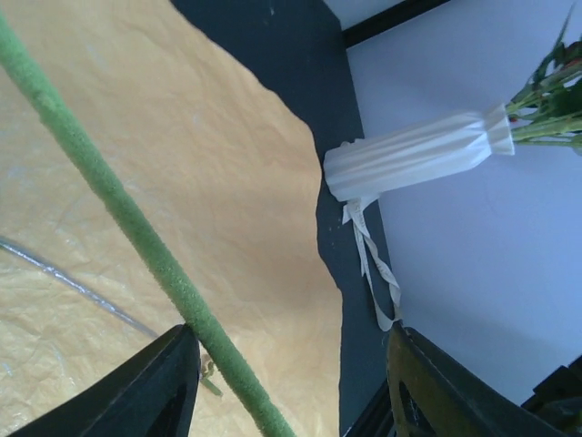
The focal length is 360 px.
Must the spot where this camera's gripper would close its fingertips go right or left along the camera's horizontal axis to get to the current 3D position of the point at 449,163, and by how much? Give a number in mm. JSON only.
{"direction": "right", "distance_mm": 198}

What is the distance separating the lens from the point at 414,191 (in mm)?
753

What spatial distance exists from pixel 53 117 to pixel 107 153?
0.496 ft

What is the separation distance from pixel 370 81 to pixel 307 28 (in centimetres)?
25.4

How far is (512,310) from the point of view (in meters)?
0.669

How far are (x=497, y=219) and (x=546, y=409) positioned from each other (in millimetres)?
590

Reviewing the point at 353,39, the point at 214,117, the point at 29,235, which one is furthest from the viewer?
the point at 353,39

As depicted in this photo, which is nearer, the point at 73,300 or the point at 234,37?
the point at 73,300

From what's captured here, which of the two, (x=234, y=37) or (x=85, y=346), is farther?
(x=234, y=37)

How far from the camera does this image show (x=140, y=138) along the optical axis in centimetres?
25.4

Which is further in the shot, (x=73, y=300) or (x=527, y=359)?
(x=527, y=359)

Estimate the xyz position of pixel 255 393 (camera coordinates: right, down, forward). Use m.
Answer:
(-0.010, 0.044, 0.090)

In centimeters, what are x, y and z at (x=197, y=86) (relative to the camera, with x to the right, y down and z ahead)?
(-8.5, -12.0, 31.7)

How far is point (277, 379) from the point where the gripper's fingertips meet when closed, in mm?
261

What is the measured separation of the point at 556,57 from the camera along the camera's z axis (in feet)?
1.327

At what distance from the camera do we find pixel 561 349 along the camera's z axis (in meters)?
0.634

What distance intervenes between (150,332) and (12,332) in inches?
3.08

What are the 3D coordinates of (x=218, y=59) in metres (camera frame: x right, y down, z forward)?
(-0.074, -0.161, 0.355)

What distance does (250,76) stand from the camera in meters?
0.399

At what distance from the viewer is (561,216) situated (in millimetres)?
625

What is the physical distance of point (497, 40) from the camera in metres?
0.670

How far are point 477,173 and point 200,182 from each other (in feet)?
1.940

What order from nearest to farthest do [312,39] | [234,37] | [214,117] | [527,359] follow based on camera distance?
[214,117]
[234,37]
[312,39]
[527,359]

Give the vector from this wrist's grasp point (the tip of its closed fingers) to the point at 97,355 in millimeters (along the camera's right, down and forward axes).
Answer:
(-111, 43, 105)

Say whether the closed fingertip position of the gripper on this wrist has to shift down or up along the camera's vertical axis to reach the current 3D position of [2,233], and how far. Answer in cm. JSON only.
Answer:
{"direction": "up", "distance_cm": 2.7}

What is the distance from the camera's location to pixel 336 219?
1.744 ft

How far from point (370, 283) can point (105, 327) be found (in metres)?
0.451
